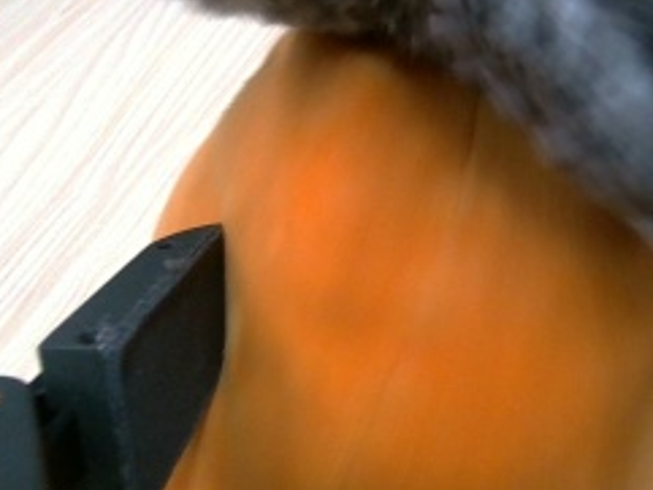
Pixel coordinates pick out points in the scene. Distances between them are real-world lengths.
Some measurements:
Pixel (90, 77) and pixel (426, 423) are 32.1 centimeters apart.
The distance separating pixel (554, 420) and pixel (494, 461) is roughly 1.0 centimeters.
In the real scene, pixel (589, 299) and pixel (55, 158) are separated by 28.1 centimeters, point to point.
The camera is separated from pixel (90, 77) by 33.9 centimeters.
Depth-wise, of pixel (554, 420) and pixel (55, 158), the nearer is pixel (554, 420).
